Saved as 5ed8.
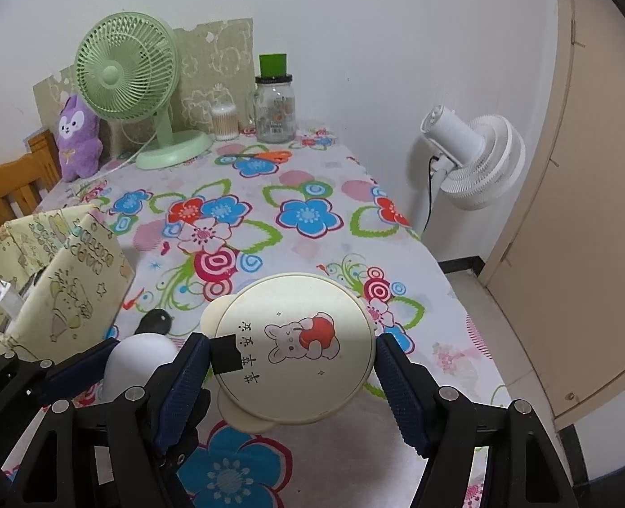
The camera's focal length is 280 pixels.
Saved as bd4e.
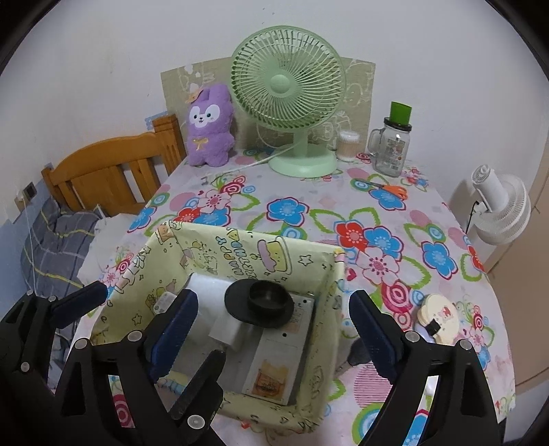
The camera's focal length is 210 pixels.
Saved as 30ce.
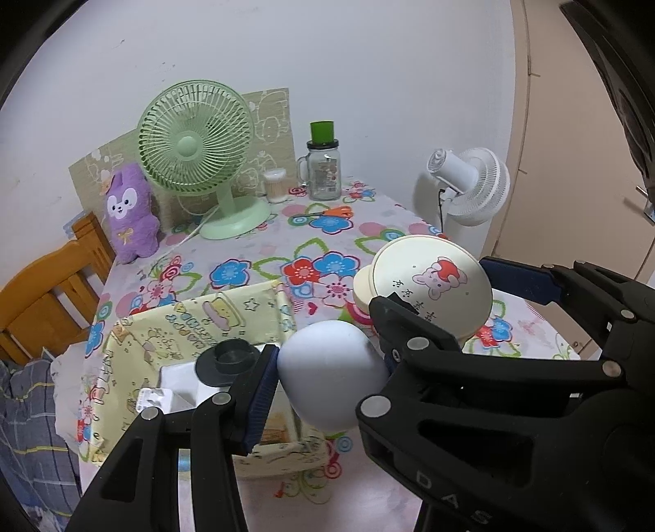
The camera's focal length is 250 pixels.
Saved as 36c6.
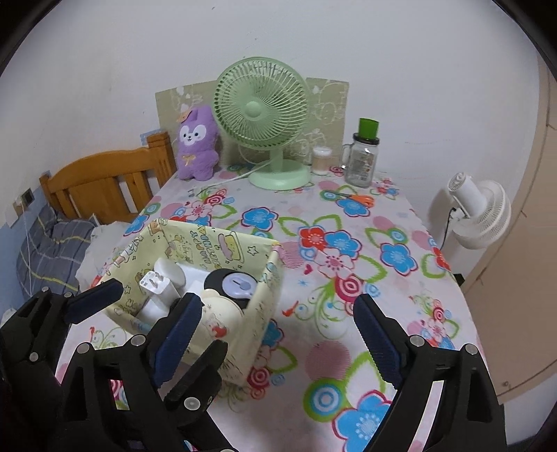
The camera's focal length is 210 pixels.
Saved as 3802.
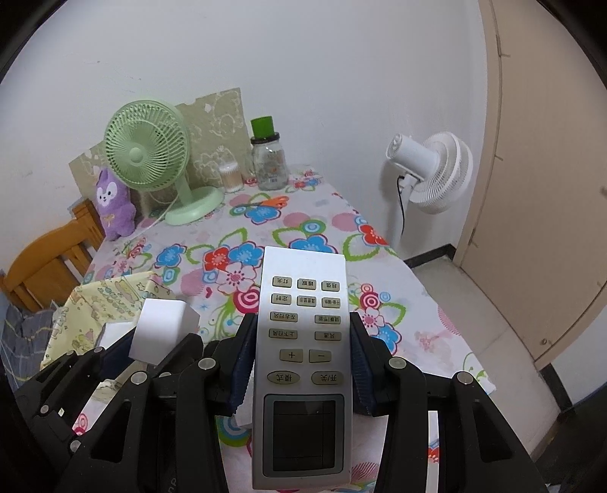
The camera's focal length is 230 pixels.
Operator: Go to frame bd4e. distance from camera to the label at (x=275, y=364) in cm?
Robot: approx. 17.2 cm
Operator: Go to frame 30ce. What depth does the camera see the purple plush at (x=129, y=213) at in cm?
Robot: approx. 39.9 cm
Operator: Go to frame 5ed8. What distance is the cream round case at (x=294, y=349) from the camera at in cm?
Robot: approx. 11.2 cm
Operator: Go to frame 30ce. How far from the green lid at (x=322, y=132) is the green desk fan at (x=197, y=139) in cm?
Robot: approx. 27.0 cm
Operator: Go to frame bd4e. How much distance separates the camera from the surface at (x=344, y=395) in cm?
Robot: approx. 16.5 cm
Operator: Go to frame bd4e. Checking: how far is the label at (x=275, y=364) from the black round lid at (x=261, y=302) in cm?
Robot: approx. 6.4 cm
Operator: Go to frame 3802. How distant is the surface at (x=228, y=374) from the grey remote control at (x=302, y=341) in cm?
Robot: approx. 3.6 cm
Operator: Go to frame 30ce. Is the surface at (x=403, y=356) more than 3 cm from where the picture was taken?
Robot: yes
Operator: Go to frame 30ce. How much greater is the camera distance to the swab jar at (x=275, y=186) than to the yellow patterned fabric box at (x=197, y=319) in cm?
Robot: approx. 33.3 cm
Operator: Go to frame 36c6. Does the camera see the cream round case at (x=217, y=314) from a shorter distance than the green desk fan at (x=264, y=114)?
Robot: yes
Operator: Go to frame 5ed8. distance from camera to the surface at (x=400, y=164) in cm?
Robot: approx. 78.7 cm
